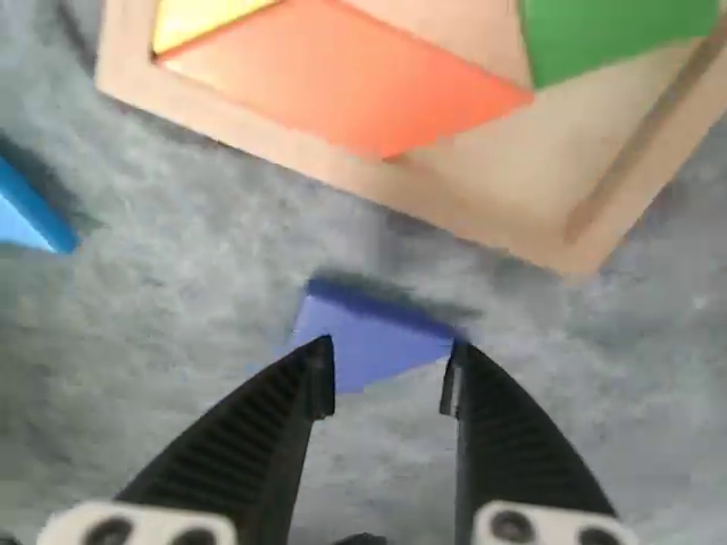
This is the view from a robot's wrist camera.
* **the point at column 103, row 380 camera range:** 17cm.
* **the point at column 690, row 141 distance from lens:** 11cm.
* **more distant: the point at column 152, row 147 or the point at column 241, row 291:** The point at column 241, row 291.
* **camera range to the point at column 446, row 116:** 11cm.
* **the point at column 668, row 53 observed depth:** 11cm.
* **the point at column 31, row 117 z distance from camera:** 13cm.
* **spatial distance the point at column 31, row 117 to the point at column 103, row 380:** 9cm.
